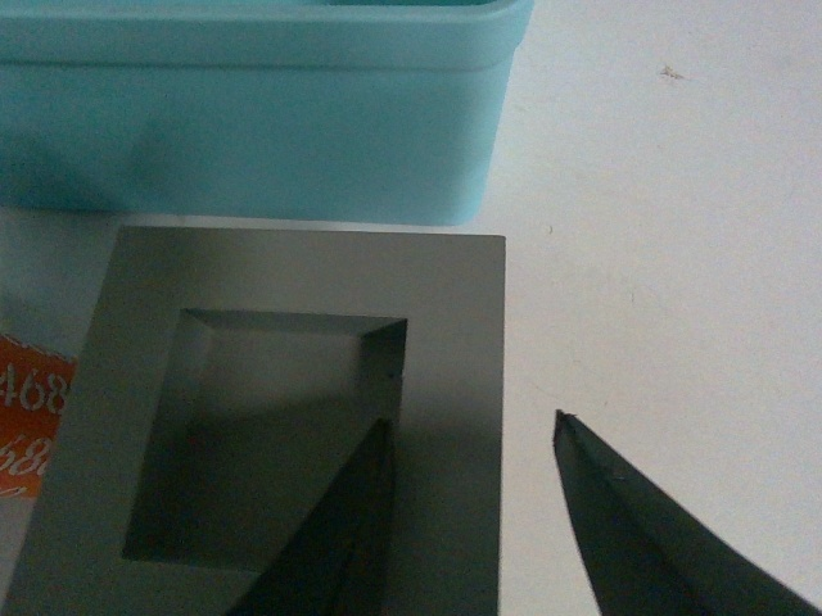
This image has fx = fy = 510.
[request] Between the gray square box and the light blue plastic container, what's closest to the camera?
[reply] gray square box
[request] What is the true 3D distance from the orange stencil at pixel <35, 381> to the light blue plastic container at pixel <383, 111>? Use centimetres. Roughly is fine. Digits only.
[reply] 12
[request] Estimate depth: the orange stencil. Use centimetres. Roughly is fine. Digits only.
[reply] 14
